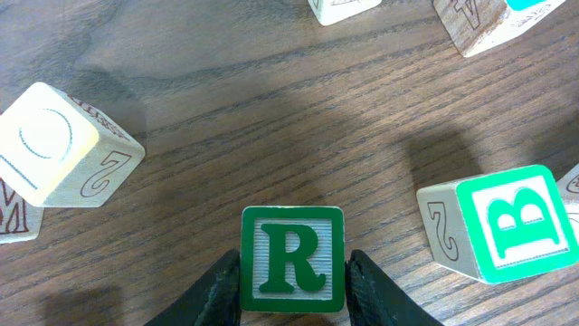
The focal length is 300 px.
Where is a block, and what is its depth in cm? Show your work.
Position in the image: (292, 234)
Endpoints: (241, 259), (344, 259)
Span in the image = 344 - 241 = 103 px
Physical span ≈ 3.0 cm
Depth = focal length × physical span / span in the image = 300 × 3.0 / 103 = 8.7 cm
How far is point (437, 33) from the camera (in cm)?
12.8
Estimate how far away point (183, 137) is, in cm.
12.2
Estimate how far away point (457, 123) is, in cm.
12.2
